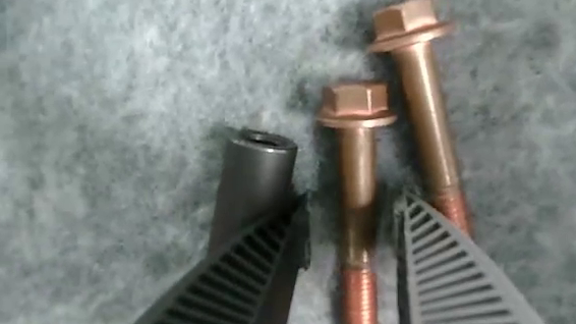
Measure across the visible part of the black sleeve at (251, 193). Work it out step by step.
Real size ≈ 1.8 cm
Edge pixels: (218, 188), (288, 199)
Size in pixels = sqrt((288 - 218)^2 + (199 - 188)^2) = 71 px
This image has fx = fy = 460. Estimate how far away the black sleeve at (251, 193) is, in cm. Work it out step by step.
Depth = focal length * real size / size in pixels = 460 * 1.8 / 71 = 11.7 cm
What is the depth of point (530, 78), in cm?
11.7
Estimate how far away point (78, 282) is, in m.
0.132
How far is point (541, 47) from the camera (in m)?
0.116
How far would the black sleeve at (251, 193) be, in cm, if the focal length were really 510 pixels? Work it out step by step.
Depth = focal length * real size / size in pixels = 510 * 1.8 / 71 = 12.9 cm
